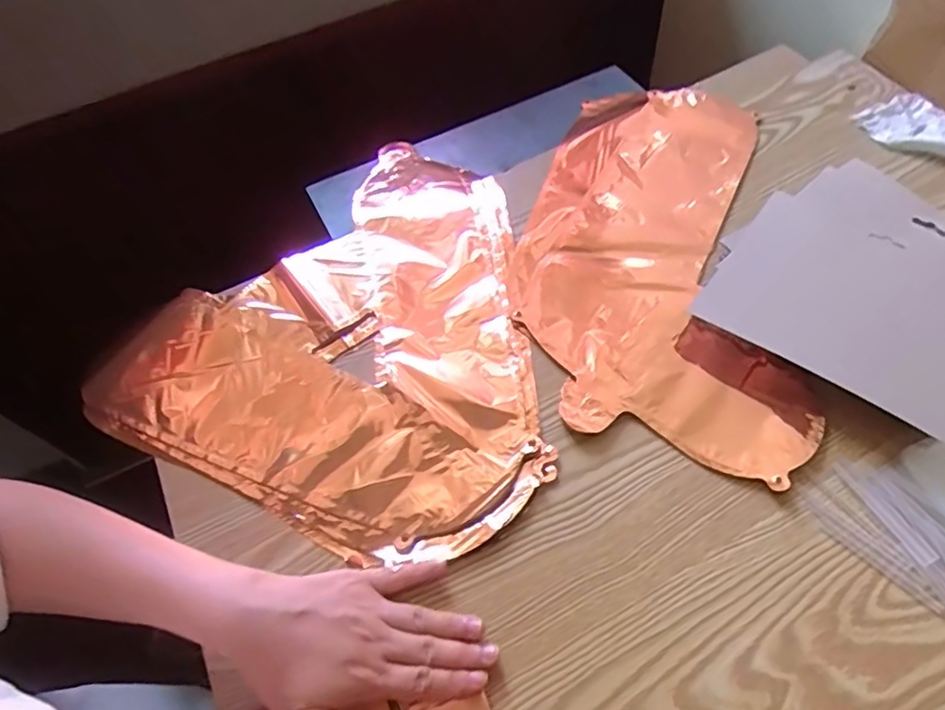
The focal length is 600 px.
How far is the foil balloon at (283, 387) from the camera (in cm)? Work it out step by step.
Endpoints: (128, 445), (495, 182)
Physical size ≈ 38.7 cm
Size in pixels = sqrt((495 - 128)^2 + (445 - 182)^2) = 452 px
Depth = focal length * physical size / size in pixels = 600 * 38.7 / 452 = 51.4 cm
